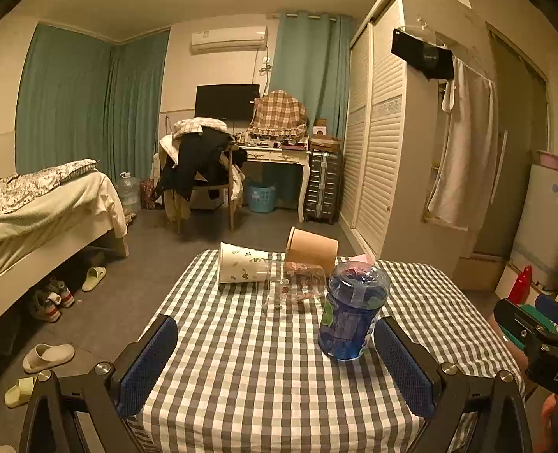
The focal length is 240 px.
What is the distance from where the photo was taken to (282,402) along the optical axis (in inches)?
7.58

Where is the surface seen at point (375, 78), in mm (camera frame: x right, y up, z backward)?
(752, 1189, -1514)

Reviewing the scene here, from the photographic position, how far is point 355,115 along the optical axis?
205.0 centimetres

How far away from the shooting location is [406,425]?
15.3 cm

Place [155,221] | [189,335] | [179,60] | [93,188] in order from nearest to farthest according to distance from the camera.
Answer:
[189,335]
[93,188]
[155,221]
[179,60]

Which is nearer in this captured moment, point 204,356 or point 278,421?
point 278,421

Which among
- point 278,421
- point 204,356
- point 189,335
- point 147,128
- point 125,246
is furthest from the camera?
point 147,128

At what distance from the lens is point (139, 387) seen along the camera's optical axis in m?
0.062

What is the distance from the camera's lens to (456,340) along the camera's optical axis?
0.263 metres

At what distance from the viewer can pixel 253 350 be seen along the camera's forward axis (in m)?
0.258

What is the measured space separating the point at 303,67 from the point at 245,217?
1.800 meters

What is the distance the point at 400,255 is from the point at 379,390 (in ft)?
3.833

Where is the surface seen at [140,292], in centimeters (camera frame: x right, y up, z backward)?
(-73.5, -33.3, -108.0)

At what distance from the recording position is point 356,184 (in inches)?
76.71

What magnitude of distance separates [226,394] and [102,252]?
1.616 metres

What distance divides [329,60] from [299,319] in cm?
279.0

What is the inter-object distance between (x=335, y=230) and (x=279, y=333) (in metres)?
1.997

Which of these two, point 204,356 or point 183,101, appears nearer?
point 204,356

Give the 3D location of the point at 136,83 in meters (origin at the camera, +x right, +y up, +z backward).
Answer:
(-1.882, 1.993, -2.397)

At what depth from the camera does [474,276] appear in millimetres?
1260

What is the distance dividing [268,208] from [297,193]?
0.354m

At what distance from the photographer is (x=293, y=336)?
0.288 meters

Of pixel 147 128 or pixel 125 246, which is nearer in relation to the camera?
pixel 125 246
